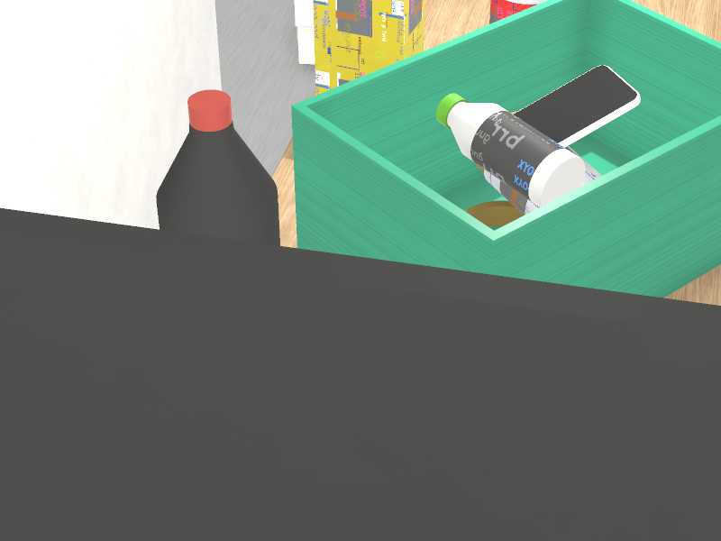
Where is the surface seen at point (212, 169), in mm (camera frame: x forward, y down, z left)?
(985, -70, 103)

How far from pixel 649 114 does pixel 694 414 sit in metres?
0.842

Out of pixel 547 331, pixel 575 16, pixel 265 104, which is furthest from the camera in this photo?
pixel 265 104

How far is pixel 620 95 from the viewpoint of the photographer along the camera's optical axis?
1285 mm

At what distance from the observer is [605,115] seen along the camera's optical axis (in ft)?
4.174

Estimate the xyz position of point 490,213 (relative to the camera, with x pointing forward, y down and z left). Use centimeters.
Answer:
(137.4, -5.6, -12.6)

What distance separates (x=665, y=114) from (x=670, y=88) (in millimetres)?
31

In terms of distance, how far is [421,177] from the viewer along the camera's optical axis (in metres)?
1.394

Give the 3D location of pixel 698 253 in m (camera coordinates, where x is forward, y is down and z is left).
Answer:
(1.302, -0.015, -0.311)

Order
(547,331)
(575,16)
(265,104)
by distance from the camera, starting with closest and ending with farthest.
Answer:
(547,331) < (575,16) < (265,104)

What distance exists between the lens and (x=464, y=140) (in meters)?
1.246

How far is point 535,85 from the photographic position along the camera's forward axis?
4.725ft

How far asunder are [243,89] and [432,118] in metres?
1.477

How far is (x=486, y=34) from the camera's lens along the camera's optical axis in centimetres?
135.3

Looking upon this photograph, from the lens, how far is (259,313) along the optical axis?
2.147 feet

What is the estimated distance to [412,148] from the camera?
53.71 inches

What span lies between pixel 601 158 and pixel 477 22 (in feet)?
1.079

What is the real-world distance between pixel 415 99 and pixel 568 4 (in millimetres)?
202

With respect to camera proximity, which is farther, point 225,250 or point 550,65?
point 550,65

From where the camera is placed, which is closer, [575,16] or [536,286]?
[536,286]

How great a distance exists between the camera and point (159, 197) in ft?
3.336

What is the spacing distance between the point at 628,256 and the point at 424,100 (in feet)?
0.839
